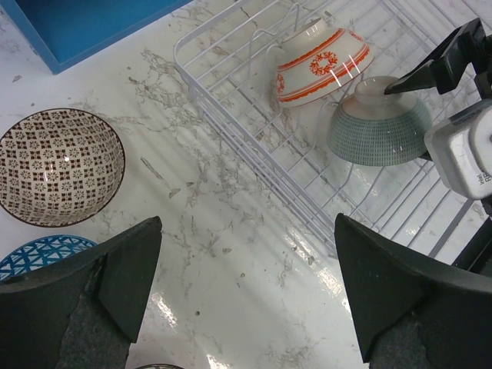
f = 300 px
Input: From the camera's view, is the gripper positioned to the right of the blue bowl at [38, 254]? Write 1 for yes and 0 for no.
Output: 1
Input: Is the brown patterned bowl at [58, 165] to the right of the fingers? Write 1 for yes and 0 for no.
Output: 0
Input: With the brown patterned bowl at [58, 165] as the fixed target, is the blue bowl at [38, 254] moved down or up in the image?
Output: up
